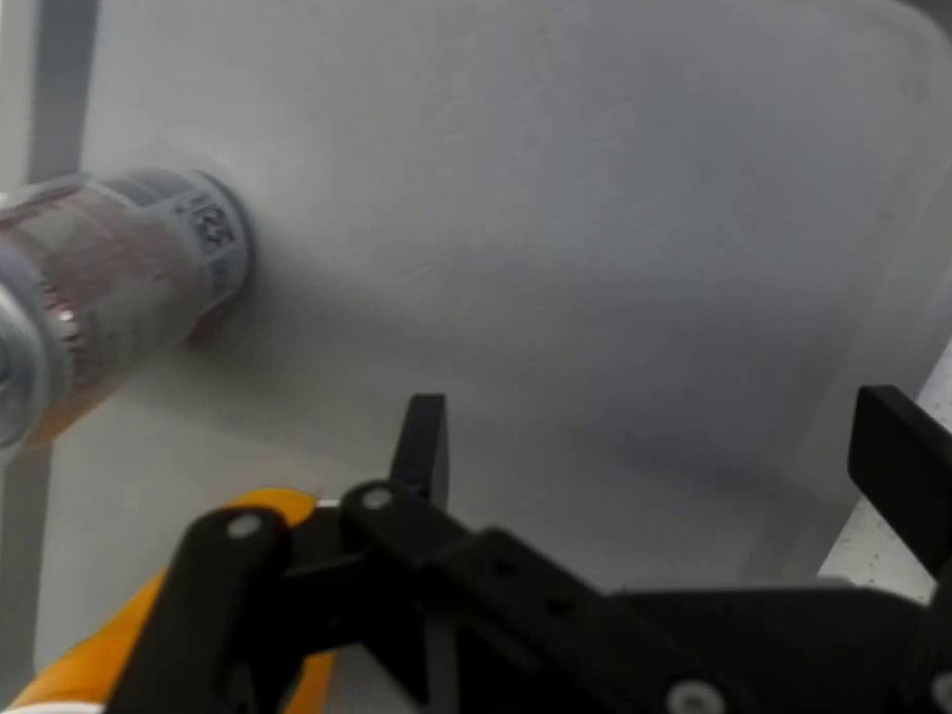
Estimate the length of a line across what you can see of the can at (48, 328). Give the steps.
True span ~ 5.6 cm
Edges: (13, 192), (72, 422)
Span in the image = sqrt((72 - 13)**2 + (422 - 192)**2) = 237 px
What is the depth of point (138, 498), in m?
0.296
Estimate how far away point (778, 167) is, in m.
0.239
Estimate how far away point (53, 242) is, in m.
0.168
